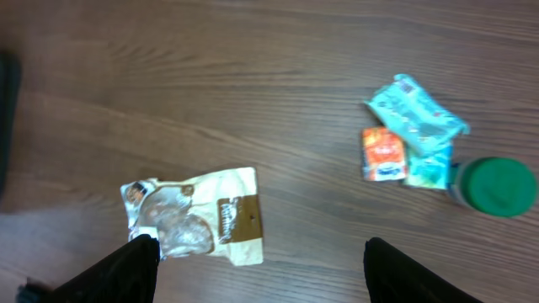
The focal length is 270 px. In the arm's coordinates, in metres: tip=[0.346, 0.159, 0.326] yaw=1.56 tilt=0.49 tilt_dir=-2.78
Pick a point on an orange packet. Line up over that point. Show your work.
Orange packet: pixel (384, 156)
Going straight down, the gripper lands at: (308, 177)
Offset right in the picture ≈ 0.105 m
Offset up in the picture ≈ 0.034 m
Picture right, in the arm's axes = (cos(yaw), sin(yaw)) = (cos(1.56), sin(1.56)) = (0.011, 1.000)
Picture up, in the arm's axes = (-sin(yaw), cos(yaw)) = (-1.000, 0.011)
Move = offset right × picture right + offset up × picture up = 0.105 × (0.011, 1.000) + 0.034 × (-1.000, 0.011) = (-0.033, 0.105) m
Goal = tip + move = (0.346, 0.159) + (-0.033, 0.105) = (0.313, 0.264) m
Distance to move = √((-0.033)² + 0.105²) = 0.110 m
Lined up to begin with (within 0.02 m)? 0.110 ≥ 0.02, so no
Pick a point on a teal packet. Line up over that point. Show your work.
Teal packet: pixel (414, 117)
Going straight down, the gripper lands at: (308, 177)
Offset right in the picture ≈ 0.139 m
Offset up in the picture ≈ 0.086 m
Picture right, in the arm's axes = (cos(yaw), sin(yaw)) = (cos(1.56), sin(1.56)) = (0.011, 1.000)
Picture up, in the arm's axes = (-sin(yaw), cos(yaw)) = (-1.000, 0.011)
Move = offset right × picture right + offset up × picture up = 0.139 × (0.011, 1.000) + 0.086 × (-1.000, 0.011) = (-0.084, 0.140) m
Goal = tip + move = (0.346, 0.159) + (-0.084, 0.140) = (0.262, 0.299) m
Distance to move = √((-0.084)² + 0.140²) = 0.163 m
Lined up to begin with (within 0.02 m)? 0.163 ≥ 0.02, so no
